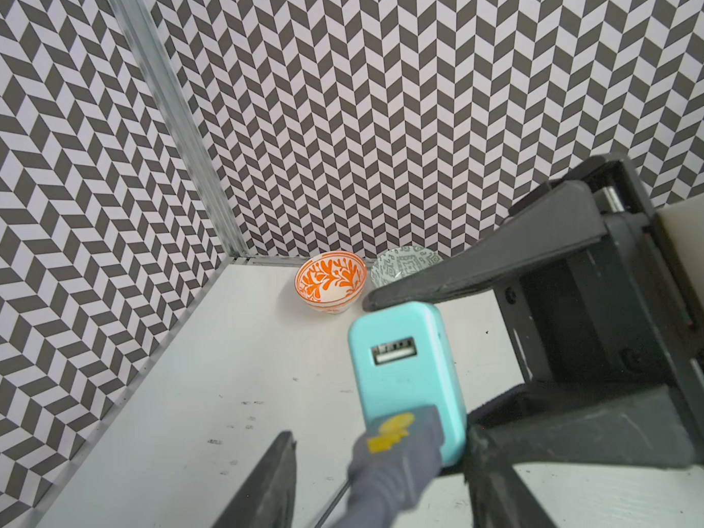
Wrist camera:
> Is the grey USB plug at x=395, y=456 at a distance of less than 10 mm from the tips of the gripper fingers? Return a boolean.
False
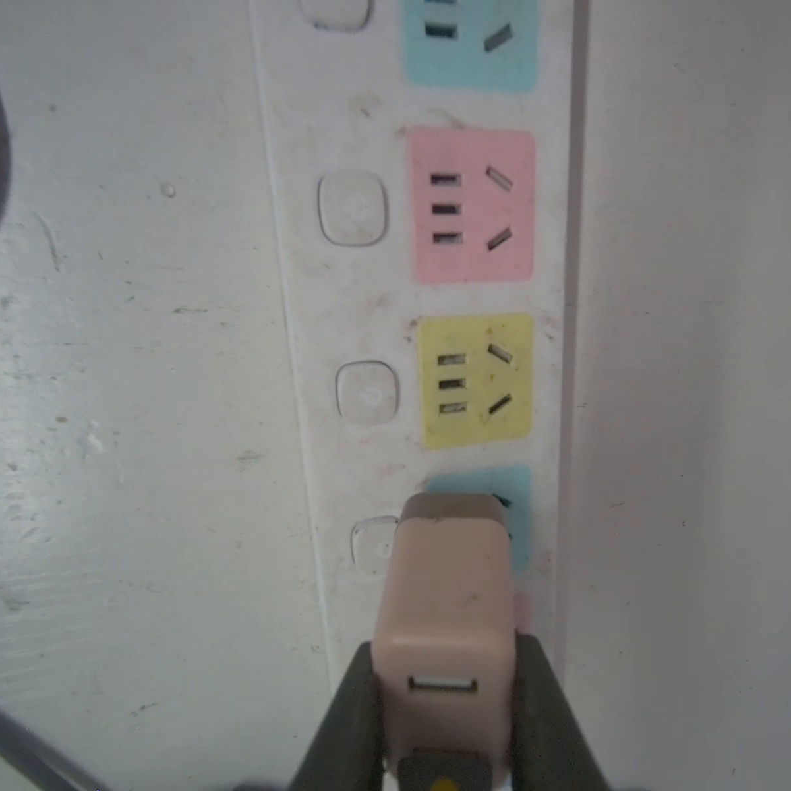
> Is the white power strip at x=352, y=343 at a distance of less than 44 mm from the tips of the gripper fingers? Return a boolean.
False
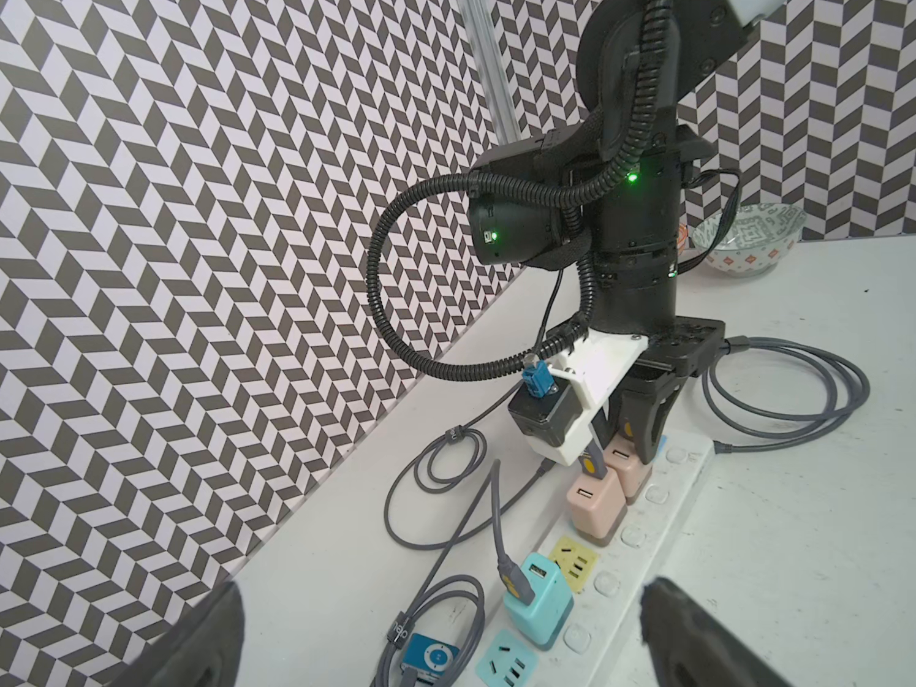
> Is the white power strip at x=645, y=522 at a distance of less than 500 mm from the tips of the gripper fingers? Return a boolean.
True
